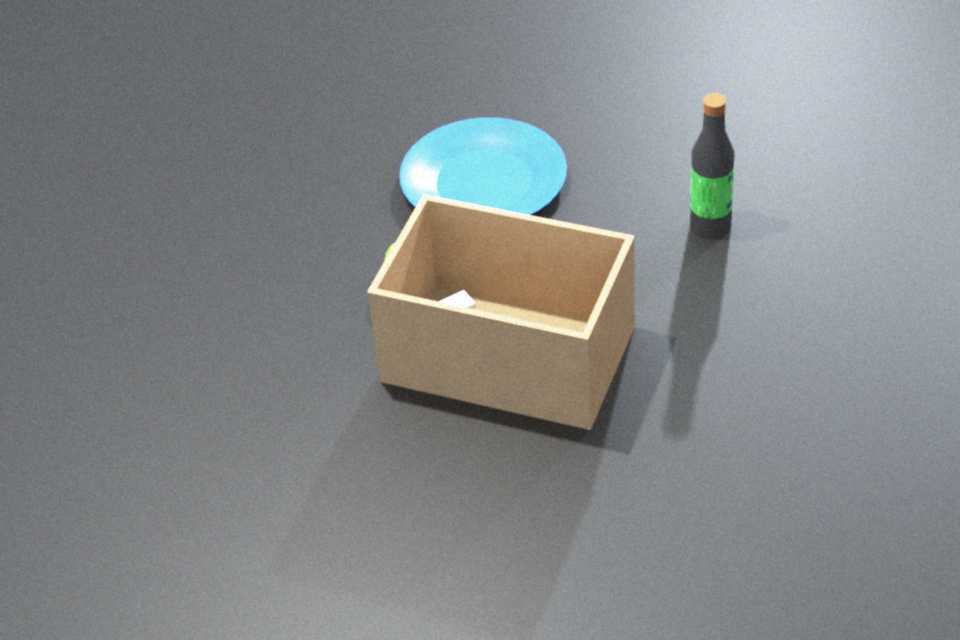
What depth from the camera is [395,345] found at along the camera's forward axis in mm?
2500

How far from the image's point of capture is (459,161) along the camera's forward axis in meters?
2.879

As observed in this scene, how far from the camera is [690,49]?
10.003ft

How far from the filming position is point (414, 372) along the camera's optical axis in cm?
252.5

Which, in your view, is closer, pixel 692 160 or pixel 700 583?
pixel 700 583

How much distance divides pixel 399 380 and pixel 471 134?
0.523m

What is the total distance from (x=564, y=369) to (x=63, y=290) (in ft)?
2.586

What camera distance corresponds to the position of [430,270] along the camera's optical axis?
2.642 metres

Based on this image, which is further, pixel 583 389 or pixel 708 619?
pixel 583 389

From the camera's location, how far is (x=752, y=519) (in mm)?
2356

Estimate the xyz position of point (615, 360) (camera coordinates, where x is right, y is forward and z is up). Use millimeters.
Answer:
(182, 2536, -54)

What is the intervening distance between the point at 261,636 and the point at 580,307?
0.657 metres

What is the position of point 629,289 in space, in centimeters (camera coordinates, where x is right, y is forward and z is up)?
(20.1, 252.8, 4.1)

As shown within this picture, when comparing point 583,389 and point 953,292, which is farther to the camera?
point 953,292

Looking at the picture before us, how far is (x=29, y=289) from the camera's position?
8.989 ft

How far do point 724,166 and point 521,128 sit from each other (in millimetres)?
393

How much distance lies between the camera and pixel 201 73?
121.44 inches

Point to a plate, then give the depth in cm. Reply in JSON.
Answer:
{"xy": [486, 165], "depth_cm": 286.8}
